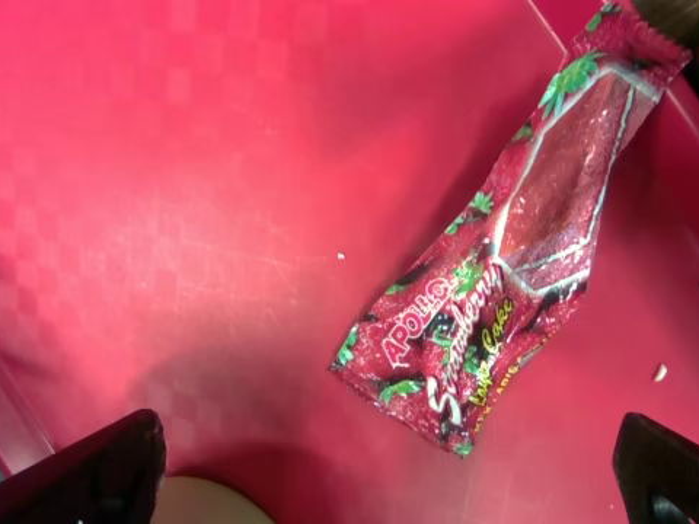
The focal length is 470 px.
- More than 0.3 metres between the camera and the spot at (120, 171)? (yes/no)
- No
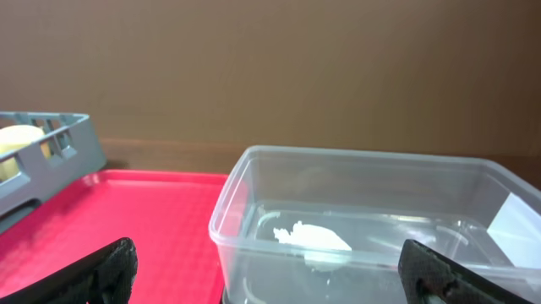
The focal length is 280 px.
- More than 0.73 metres between the camera and the spot at (447, 160)? (yes/no)
- No
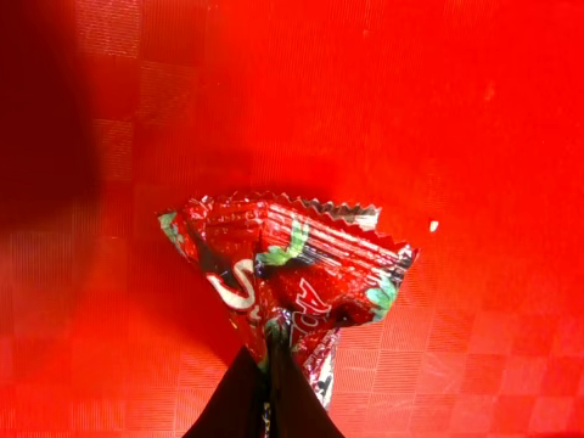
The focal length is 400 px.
- More than 0.05 metres between the camera and the spot at (335, 242)? (yes/no)
- Yes
